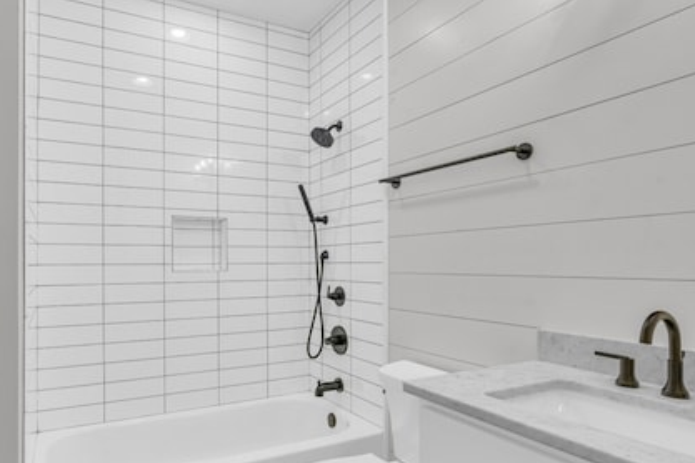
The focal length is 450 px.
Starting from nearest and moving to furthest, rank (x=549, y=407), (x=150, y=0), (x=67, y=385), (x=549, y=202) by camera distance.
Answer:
(x=549, y=407) < (x=549, y=202) < (x=67, y=385) < (x=150, y=0)

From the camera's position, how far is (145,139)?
226 cm

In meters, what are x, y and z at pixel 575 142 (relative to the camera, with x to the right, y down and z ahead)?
(0.64, -0.25, 1.42)

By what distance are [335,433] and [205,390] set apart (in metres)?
0.75

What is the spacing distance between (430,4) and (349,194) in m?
0.92

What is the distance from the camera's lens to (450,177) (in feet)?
5.95

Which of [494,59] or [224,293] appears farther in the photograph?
[224,293]

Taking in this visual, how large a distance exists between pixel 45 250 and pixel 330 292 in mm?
1471

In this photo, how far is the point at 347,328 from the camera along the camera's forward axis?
241cm

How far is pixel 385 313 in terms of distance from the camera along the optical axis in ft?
6.94

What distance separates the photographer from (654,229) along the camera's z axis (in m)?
1.25

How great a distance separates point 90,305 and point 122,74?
1.19m

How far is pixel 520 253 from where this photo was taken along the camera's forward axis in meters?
1.55

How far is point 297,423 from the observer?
2500 mm

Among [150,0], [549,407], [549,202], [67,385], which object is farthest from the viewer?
[150,0]

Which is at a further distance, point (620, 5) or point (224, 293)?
point (224, 293)

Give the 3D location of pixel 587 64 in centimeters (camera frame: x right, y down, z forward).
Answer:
(66, -46, 141)

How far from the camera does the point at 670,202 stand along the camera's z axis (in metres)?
1.23

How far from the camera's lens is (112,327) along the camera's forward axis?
6.90 feet

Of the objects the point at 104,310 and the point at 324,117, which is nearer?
the point at 104,310

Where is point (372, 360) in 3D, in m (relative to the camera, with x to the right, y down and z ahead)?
(0.11, 0.64, 2.21)

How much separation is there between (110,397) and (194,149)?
138cm

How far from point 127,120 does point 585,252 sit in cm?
209
